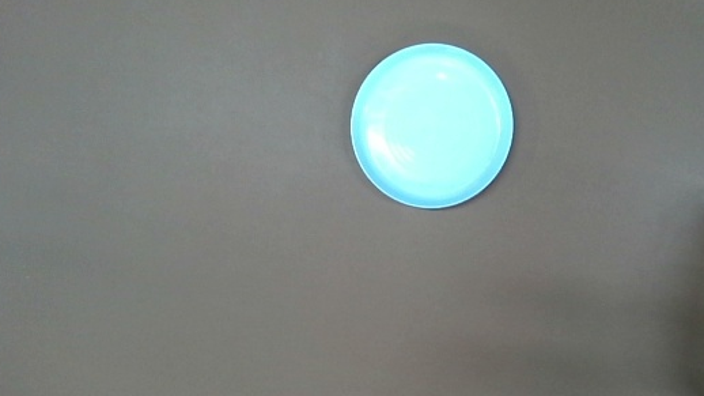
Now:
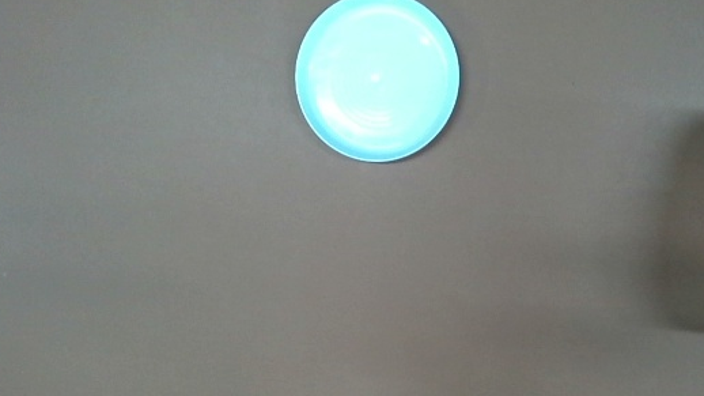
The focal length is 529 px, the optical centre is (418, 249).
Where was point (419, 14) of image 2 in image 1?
[479, 71]
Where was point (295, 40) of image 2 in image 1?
[355, 80]
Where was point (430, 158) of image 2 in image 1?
[473, 209]
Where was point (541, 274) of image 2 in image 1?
[570, 334]
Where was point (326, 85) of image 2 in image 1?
[381, 127]
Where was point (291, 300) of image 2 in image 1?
[318, 333]
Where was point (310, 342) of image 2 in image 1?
[332, 377]
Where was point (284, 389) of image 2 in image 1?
out of view
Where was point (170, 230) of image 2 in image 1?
[205, 251]
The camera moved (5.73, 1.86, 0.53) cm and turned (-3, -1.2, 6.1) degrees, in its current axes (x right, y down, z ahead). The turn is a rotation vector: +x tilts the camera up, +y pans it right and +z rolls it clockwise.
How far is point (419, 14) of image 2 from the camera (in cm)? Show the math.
Same point in image 1: (479, 71)
Lens distortion: small
Without the rotation = (479, 71) rotated by (3, 1.2, -6.1) degrees = (470, 33)
Shift in x = 470 - 419 = 51 px
Pixels from centre = 470 - 418 = 52 px
Depth = (focal length * move right - pixels from centre * move ahead) / shift = (529 * 5.73 - 52 * 0.53) / 51 = (3031.17 - 27.56) / 51 = 3003.61 / 51 = 58.9 cm
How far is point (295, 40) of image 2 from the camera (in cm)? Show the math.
Same point in image 1: (355, 80)
Lens distortion: small
Without the rotation = (355, 80) rotated by (3, 1.2, -6.1) degrees = (346, 57)
Shift in x = 346 - 295 = 51 px
Pixels from centre = 346 - 418 = -72 px
Depth = (focal length * move right - pixels from centre * move ahead) / shift = (529 * 5.73 - (-72) * 0.53) / 51 = (3031.17 - (-38.16)) / 51 = 3069.33 / 51 = 60.2 cm
